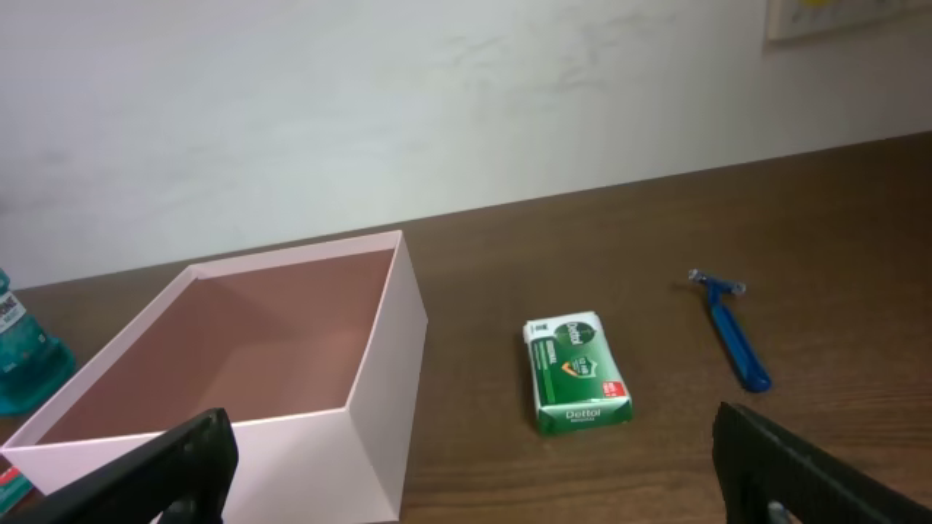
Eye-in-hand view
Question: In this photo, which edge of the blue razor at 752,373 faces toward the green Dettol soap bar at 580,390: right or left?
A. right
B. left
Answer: B

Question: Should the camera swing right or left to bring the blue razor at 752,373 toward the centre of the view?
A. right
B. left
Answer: A

